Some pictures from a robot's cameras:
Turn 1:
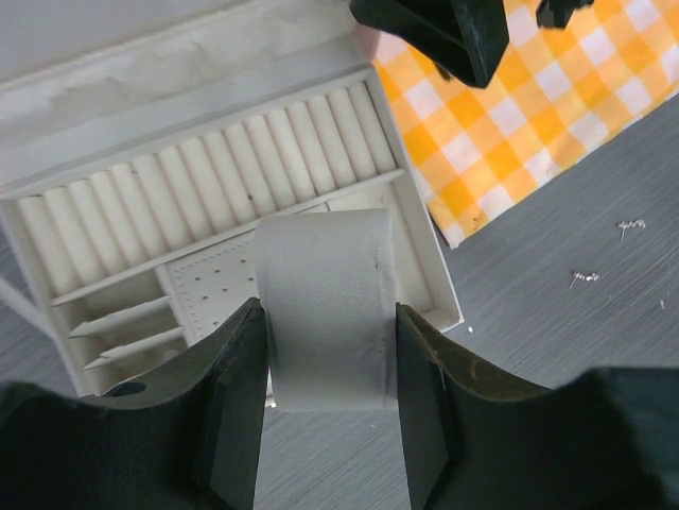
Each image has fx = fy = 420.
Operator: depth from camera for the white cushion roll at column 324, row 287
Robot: approx. 13.1 cm
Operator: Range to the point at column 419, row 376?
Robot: approx. 9.7 cm
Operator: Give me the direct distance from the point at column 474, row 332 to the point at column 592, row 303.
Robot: approx. 11.4 cm
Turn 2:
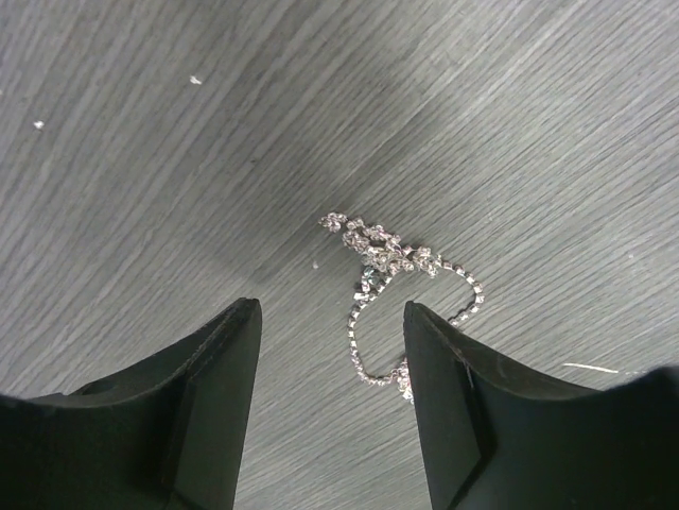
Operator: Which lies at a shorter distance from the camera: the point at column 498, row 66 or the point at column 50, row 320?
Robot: the point at column 498, row 66
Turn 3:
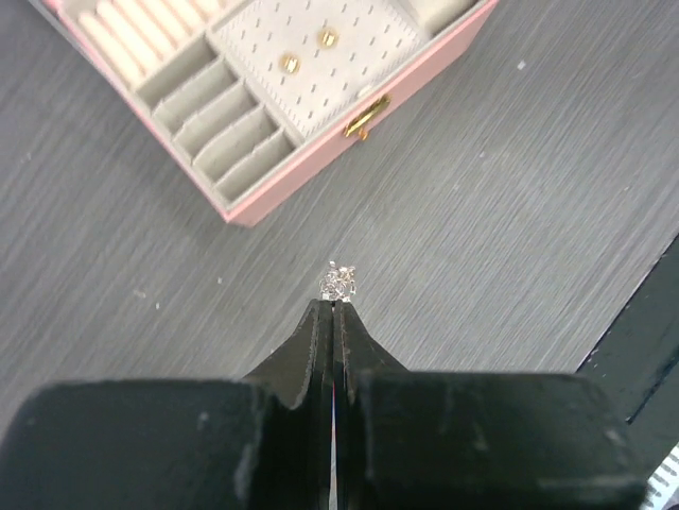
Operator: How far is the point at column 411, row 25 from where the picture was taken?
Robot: approx. 26.4 cm
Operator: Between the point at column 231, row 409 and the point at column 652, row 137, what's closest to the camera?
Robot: the point at column 231, row 409
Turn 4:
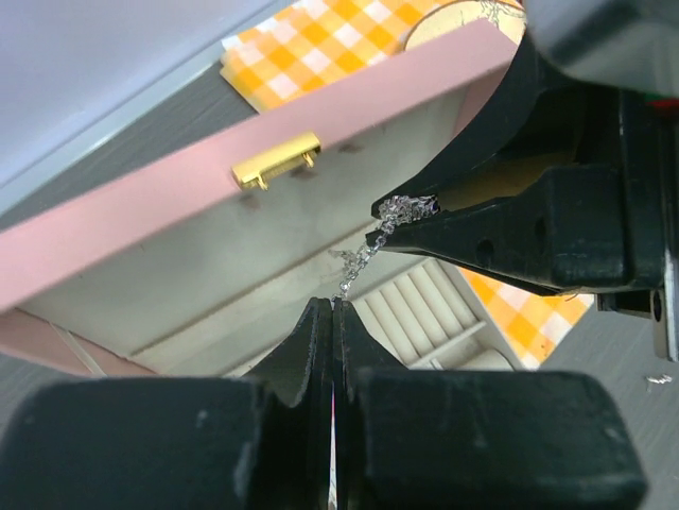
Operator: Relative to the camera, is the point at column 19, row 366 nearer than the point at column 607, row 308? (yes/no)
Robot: no
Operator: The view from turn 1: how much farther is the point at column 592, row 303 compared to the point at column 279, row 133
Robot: approx. 11.2 cm
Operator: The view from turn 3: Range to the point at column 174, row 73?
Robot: approx. 27.0 cm
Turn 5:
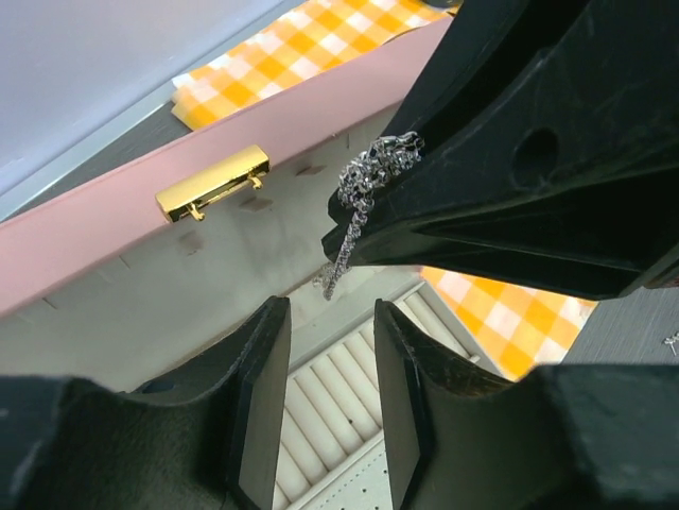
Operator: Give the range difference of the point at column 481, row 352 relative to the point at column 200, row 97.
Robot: approx. -13.2 cm
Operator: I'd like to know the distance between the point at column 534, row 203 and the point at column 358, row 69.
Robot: approx. 8.4 cm
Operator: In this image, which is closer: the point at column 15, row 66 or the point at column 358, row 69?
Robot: the point at column 358, row 69
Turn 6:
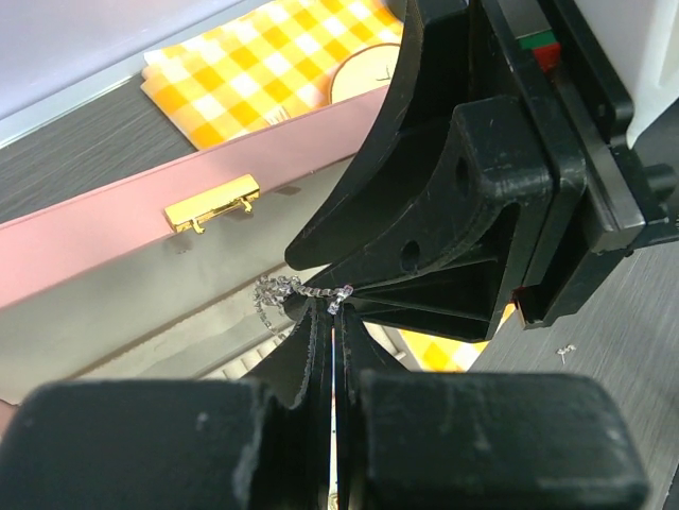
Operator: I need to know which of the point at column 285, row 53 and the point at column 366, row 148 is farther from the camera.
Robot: the point at column 285, row 53
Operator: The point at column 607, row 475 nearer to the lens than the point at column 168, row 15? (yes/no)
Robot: yes
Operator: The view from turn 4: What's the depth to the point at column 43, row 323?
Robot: approx. 17.1 cm
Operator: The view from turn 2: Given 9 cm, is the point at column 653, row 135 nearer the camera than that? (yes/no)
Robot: no
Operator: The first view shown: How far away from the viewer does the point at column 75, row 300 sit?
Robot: approx. 23.9 cm
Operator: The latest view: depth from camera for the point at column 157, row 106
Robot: approx. 40.6 cm
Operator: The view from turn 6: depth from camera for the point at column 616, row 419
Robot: approx. 3.3 cm
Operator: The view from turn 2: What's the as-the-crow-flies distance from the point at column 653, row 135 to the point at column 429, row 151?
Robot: approx. 6.7 cm
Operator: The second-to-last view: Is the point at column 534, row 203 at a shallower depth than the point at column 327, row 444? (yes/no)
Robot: yes
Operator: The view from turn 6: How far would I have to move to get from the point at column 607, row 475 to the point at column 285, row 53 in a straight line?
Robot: approx. 51.3 cm
